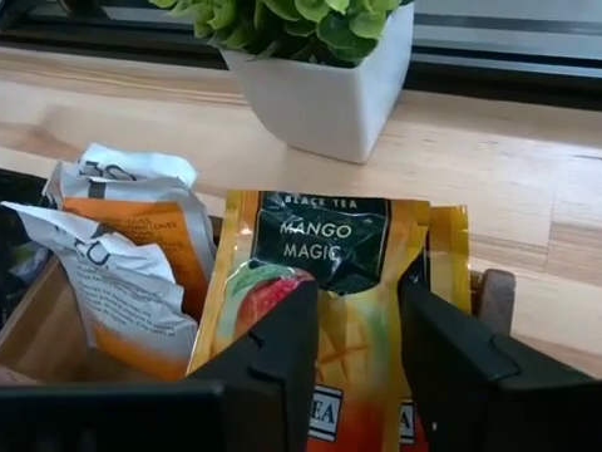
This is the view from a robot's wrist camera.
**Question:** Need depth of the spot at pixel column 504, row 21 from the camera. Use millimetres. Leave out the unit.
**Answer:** 244

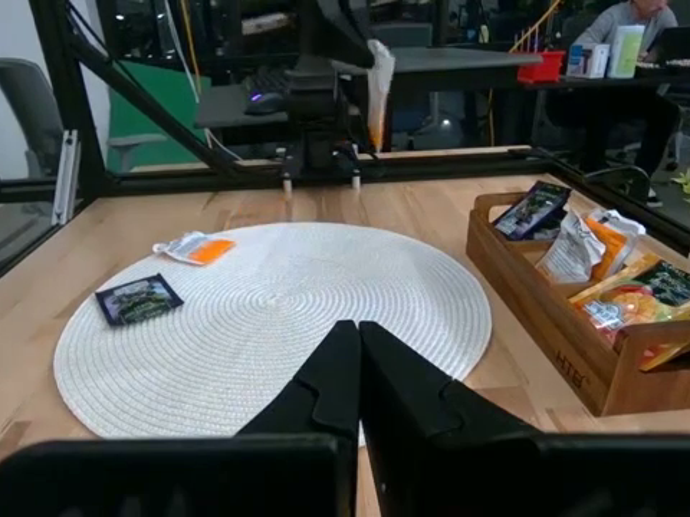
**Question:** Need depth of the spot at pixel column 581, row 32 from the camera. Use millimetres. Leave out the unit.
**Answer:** 2264

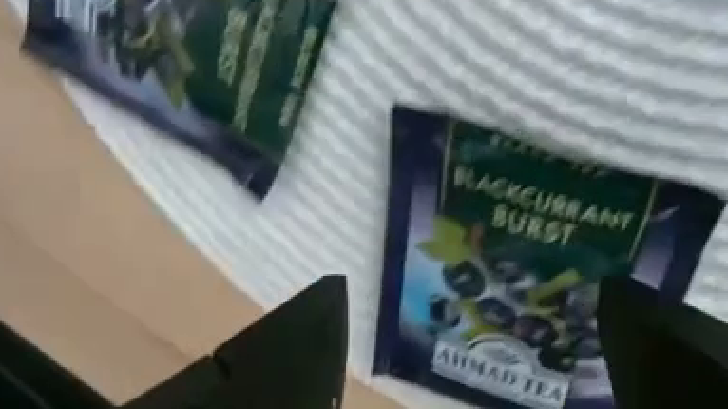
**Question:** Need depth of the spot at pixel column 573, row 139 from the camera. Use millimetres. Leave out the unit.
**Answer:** 121

